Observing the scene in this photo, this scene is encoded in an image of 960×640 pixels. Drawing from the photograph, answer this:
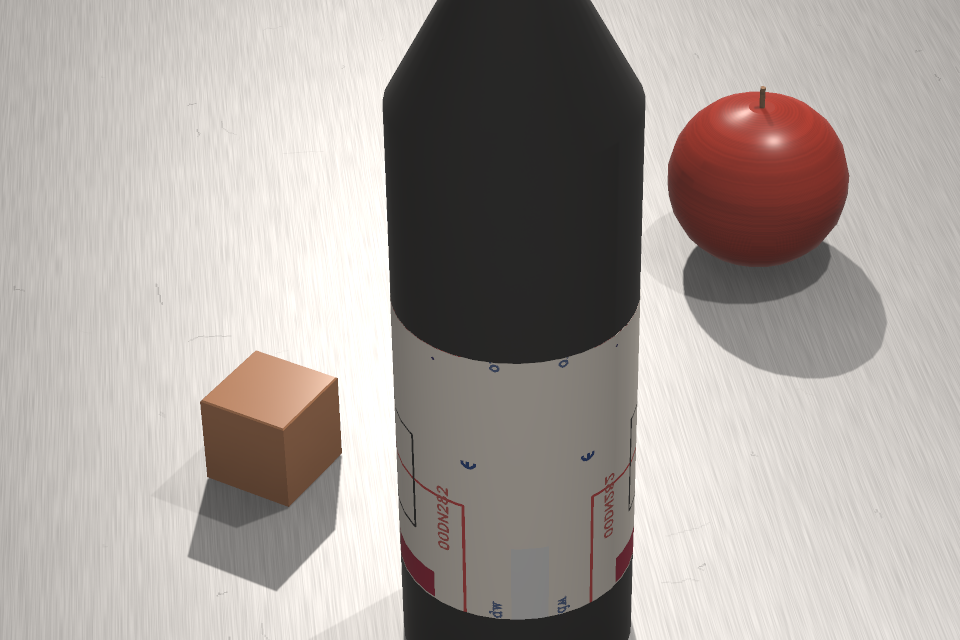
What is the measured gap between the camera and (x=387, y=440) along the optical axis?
1073 mm

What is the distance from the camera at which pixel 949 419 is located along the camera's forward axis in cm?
108.0

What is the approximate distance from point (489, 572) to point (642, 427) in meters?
0.187

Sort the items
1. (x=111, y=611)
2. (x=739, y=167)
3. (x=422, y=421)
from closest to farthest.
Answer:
(x=422, y=421) < (x=111, y=611) < (x=739, y=167)

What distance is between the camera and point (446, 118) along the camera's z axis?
814mm

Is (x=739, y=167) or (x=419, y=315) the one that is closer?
(x=419, y=315)

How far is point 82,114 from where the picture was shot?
51.18 inches

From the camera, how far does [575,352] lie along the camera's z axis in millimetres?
858

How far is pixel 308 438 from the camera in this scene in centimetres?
103.5

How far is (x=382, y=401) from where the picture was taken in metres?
1.096

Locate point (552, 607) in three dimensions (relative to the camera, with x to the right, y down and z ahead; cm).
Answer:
(2.6, 10.4, 91.9)

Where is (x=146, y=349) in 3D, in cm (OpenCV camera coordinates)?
(-14.9, 1.3, 113.0)

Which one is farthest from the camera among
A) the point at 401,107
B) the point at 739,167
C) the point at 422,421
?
the point at 739,167

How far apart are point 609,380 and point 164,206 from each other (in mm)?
410

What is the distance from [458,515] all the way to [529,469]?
0.035 m

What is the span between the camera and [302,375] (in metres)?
1.044

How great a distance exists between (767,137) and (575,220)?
0.324 m

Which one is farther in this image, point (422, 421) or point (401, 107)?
point (422, 421)

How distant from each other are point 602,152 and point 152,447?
12.92 inches

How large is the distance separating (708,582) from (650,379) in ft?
0.445

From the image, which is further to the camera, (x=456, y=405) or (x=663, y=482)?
(x=663, y=482)

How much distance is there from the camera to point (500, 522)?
2.935 feet

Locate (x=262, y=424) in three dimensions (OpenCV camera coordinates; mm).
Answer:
(-88, 42, 1019)
